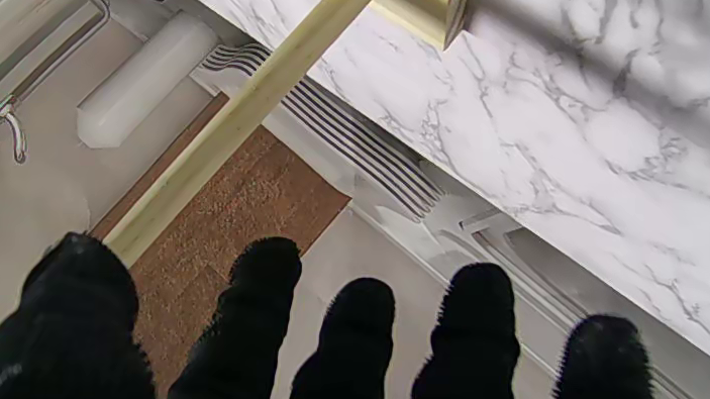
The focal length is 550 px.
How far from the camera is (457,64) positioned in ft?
0.95

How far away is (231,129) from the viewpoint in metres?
0.21

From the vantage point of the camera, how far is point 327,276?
478mm

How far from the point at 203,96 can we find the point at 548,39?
359mm

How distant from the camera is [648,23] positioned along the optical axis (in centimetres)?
18.8

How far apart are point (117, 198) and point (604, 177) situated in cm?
39.2

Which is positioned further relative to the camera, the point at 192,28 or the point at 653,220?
the point at 192,28

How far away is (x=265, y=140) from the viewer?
49.8 centimetres

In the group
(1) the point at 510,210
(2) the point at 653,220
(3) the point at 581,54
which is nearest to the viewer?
(3) the point at 581,54

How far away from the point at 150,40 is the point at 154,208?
370mm

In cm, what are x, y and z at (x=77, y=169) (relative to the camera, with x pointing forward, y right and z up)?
(48.9, -26.2, 2.8)

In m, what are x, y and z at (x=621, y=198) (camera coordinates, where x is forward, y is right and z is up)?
(0.299, 0.132, 0.001)

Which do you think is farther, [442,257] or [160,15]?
[160,15]

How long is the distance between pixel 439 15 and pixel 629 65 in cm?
7.1

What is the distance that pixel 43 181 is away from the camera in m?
0.48

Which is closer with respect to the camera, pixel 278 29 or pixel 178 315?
pixel 278 29

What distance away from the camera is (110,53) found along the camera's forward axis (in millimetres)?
527

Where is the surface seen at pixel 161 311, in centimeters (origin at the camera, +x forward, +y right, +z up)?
(46.2, -16.9, -9.8)

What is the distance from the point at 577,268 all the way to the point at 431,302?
0.12m

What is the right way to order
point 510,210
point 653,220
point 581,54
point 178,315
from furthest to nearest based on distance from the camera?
point 178,315 → point 510,210 → point 653,220 → point 581,54

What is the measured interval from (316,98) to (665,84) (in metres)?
0.32

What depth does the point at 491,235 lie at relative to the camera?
18.58 inches

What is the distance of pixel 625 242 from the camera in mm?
340
